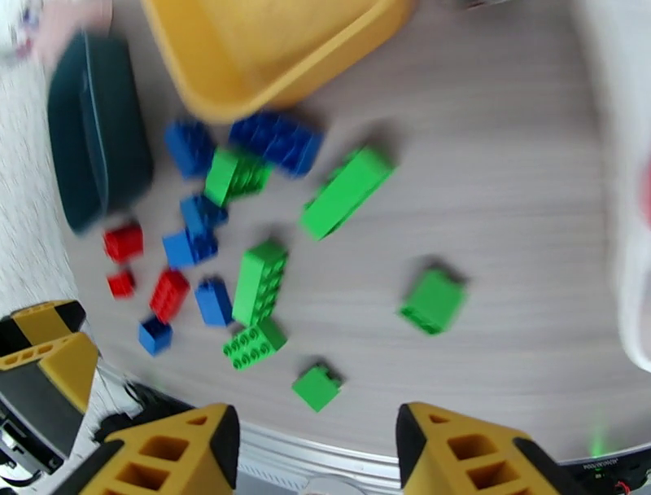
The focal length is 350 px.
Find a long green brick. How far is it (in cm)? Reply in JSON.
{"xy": [263, 261], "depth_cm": 24.5}
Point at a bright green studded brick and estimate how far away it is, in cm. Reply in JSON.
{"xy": [367, 168], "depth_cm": 18.7}
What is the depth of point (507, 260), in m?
0.193
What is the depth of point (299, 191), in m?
0.248
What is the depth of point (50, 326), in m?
0.181
